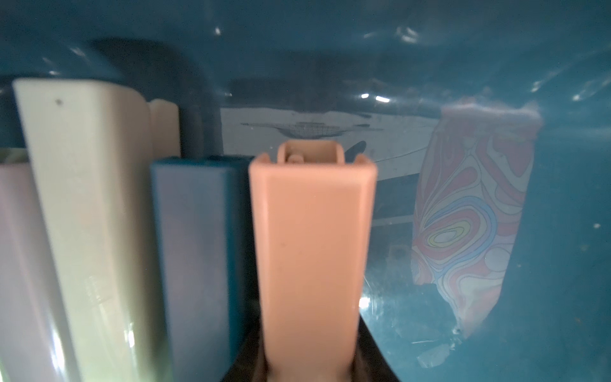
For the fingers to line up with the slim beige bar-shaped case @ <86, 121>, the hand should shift 2.4 in to the left.
